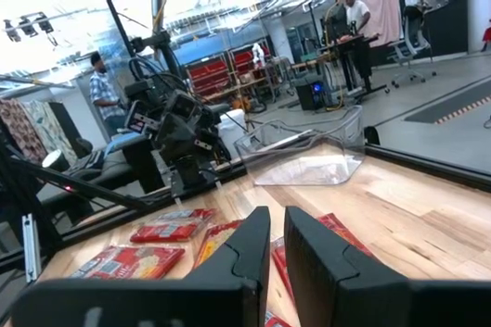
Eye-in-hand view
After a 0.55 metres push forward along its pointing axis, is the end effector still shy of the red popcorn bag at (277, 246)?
no

